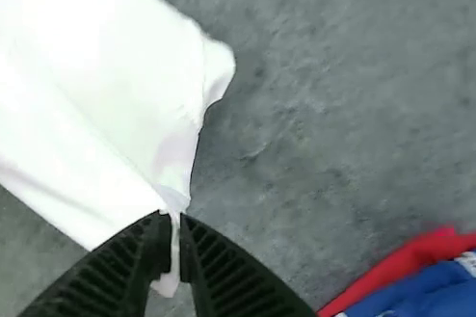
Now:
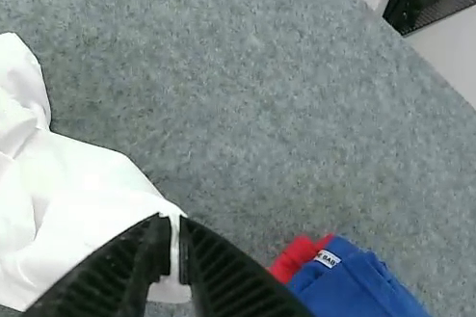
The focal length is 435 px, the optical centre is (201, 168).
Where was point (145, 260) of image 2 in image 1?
on the gripper
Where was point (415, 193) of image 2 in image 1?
out of view
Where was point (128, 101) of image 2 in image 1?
[289, 16]
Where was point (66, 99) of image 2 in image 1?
[217, 0]
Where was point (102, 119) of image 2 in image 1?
[252, 34]
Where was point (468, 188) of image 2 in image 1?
out of view
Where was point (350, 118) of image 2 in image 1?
out of view
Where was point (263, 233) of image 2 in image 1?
[401, 209]
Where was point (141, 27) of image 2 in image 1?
out of view
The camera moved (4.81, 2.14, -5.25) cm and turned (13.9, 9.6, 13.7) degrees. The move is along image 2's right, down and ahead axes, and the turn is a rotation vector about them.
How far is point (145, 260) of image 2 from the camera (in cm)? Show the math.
Match in image 1: it moves with the camera, so can't triangulate
Estimated depth ≈ 11.7 cm
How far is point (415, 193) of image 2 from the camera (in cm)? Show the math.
Match in image 1: out of view, so can't triangulate
Estimated depth ≈ 43.7 cm
